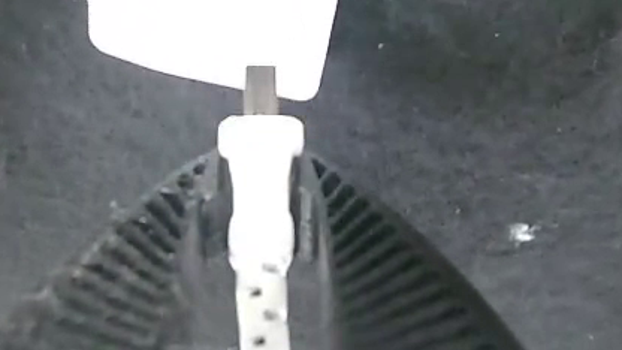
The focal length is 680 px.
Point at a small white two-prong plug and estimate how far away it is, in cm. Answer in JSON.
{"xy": [257, 234], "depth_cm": 12.1}
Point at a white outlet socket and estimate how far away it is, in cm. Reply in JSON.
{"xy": [208, 17], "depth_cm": 13.2}
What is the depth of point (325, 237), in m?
0.108
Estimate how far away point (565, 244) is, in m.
0.187
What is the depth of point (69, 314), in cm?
8.9
